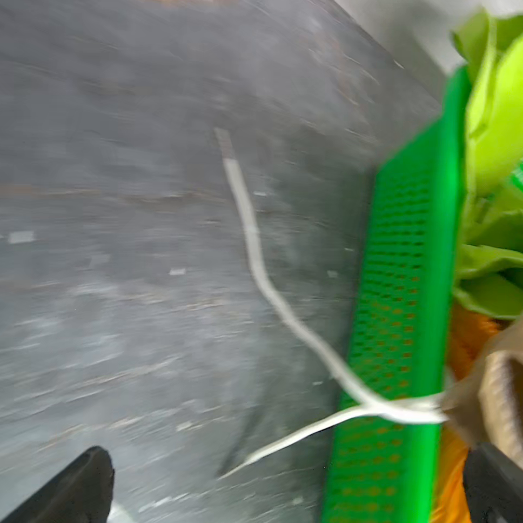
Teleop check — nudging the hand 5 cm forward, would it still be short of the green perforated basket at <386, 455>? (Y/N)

Y

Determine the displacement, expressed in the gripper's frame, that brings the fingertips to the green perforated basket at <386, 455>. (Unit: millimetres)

Move 53 mm right, 84 mm down and 69 mm forward.

